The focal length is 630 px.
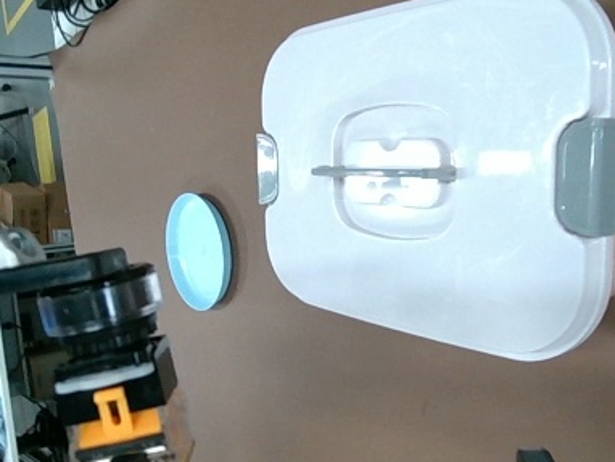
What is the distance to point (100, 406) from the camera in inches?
7.23

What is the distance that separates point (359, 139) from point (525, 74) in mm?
153

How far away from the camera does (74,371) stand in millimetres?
182

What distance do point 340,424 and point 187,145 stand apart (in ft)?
1.64

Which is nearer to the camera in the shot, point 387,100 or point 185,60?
point 387,100

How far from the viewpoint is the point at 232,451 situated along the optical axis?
3.268 ft

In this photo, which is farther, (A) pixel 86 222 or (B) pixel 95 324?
(A) pixel 86 222

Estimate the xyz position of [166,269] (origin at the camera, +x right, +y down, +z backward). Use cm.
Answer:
(-24.3, 6.8, -112.0)

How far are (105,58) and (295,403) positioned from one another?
776 millimetres

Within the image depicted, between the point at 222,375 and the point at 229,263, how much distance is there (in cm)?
19.4

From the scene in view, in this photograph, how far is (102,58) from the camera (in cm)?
125.0

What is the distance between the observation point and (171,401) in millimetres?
195

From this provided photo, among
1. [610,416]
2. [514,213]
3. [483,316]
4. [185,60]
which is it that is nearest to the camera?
[514,213]

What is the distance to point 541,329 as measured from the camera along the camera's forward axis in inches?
14.27

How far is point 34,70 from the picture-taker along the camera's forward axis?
1.49m

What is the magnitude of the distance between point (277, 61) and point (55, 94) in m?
1.09

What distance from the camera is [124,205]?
4.036 ft

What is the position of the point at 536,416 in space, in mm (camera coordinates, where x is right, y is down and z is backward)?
(209, 169, -546)

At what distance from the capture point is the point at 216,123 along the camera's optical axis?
938 millimetres

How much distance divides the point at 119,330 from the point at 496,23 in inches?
11.51

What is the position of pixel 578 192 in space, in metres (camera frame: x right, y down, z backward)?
(0.152, -0.022, -0.335)

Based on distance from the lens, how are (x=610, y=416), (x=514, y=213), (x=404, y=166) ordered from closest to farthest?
(x=514, y=213) < (x=404, y=166) < (x=610, y=416)
